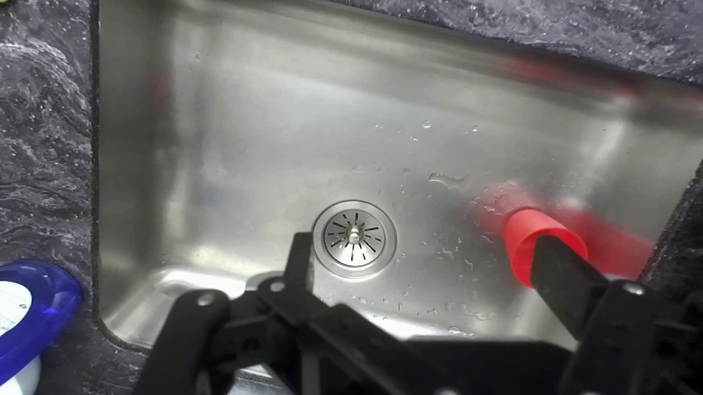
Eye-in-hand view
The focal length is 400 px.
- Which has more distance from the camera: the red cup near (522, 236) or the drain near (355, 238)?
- the drain
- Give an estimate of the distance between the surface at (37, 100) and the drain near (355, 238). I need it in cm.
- approx. 37 cm
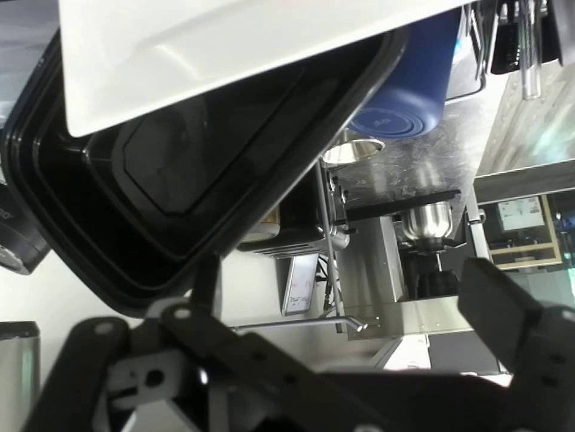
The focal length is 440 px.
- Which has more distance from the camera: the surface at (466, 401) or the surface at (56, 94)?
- the surface at (56, 94)
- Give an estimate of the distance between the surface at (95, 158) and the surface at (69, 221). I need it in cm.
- approx. 5 cm
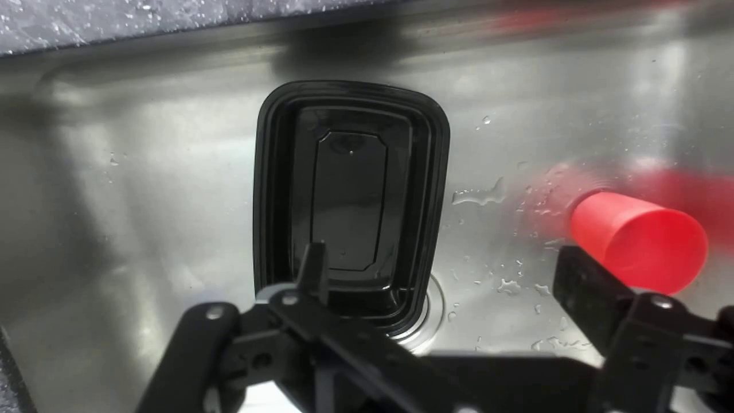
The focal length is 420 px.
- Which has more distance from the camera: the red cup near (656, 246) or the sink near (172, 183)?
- the sink
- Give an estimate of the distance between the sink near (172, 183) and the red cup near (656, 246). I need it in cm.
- approx. 40 cm
